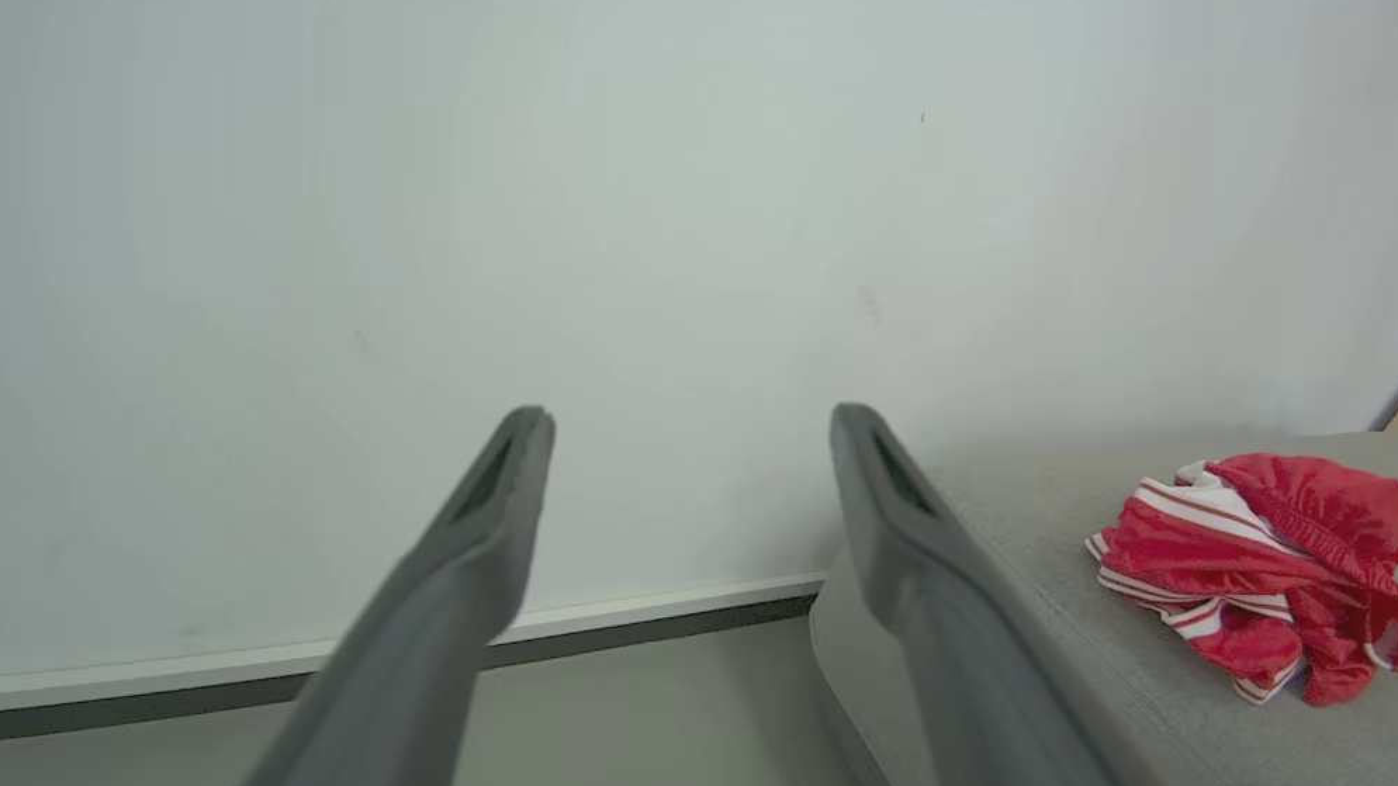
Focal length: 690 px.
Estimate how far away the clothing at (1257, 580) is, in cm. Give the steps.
Physical size ≈ 15.6 cm
Endpoints: (1243, 456), (1270, 696)
Size in pixels = sqrt((1270 - 1243)^2 + (696 - 456)^2) = 242 px
Depth = focal length * physical size / size in pixels = 690 * 15.6 / 242 = 44.5 cm
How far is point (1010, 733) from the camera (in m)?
0.059
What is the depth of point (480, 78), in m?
0.436
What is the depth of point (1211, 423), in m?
1.031
